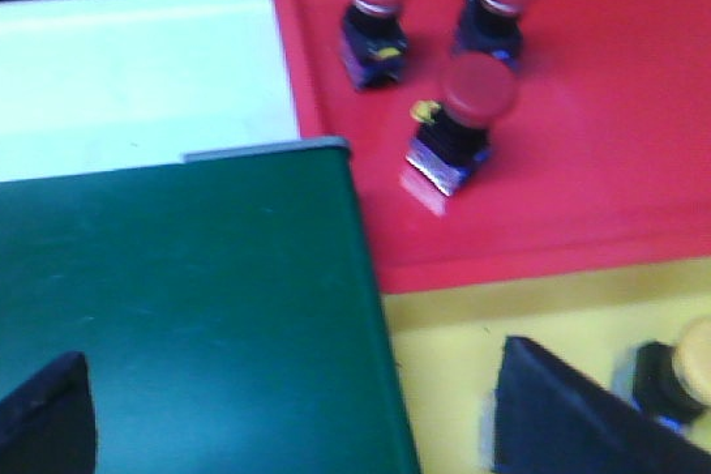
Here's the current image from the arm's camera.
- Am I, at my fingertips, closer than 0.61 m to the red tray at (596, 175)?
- yes
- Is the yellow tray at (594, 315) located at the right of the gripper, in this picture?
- yes
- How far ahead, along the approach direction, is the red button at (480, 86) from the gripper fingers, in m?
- about 0.217 m
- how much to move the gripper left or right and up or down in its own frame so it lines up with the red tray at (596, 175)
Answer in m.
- right: 0.175 m and down: 0.038 m
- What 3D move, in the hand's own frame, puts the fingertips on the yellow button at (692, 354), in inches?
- right: 6.3 in, down: 2.9 in and forward: 5.1 in
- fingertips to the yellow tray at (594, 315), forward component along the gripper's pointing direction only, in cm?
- about 20.7 cm
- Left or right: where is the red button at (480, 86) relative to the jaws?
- right
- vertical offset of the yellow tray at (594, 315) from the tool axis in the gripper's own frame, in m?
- down: 0.097 m
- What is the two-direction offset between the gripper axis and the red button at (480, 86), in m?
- right: 0.088 m and up: 0.021 m
